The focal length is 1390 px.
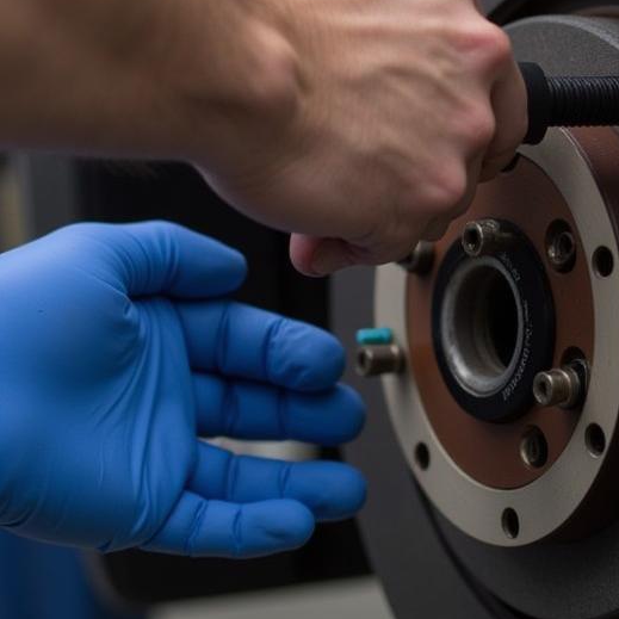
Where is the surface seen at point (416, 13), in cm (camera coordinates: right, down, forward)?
(5, -13, 62)

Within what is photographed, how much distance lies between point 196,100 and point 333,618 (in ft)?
6.37

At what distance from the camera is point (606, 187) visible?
632 mm

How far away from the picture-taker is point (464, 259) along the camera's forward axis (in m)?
0.73

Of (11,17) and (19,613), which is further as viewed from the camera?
(19,613)

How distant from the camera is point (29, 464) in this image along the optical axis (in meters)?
0.77

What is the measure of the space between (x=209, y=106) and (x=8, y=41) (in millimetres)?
98

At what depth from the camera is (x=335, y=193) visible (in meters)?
0.59

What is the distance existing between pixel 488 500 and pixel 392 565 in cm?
14

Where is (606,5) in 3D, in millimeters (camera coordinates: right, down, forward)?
(149, -153, 688)

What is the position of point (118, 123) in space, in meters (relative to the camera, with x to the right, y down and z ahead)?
(-0.07, -0.07, 0.52)

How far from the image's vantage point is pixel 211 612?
2.47 meters

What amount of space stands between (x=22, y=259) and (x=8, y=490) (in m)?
0.14

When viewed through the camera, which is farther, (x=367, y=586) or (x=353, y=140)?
(x=367, y=586)

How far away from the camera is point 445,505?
76 centimetres

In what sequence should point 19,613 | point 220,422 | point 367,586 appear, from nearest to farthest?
point 220,422 → point 19,613 → point 367,586

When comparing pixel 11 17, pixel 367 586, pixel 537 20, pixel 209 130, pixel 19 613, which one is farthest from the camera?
pixel 367 586

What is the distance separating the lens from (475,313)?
2.46ft

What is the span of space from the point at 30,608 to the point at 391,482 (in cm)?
114

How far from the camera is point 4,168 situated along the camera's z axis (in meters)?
1.95

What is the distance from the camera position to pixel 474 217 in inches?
28.6

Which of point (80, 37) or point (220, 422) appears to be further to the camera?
point (220, 422)

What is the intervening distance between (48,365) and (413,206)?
0.90 ft
